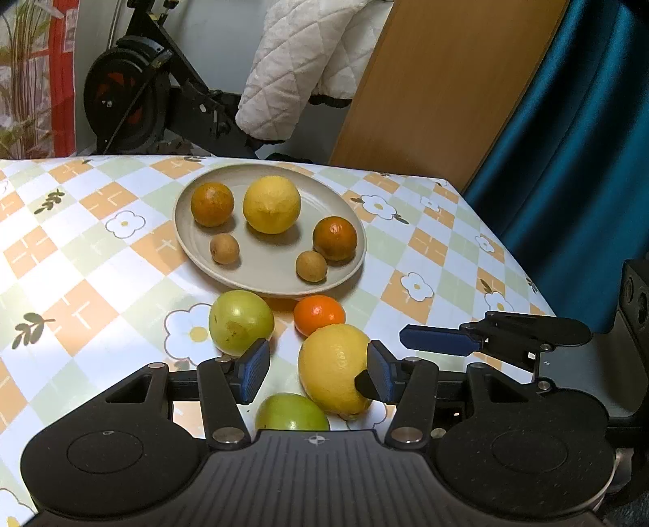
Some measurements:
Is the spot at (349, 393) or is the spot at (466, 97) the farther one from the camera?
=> spot at (466, 97)
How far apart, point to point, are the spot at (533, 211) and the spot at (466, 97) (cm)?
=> 26.8
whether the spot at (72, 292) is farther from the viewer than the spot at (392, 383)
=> yes
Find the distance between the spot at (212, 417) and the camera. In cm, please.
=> 6.6
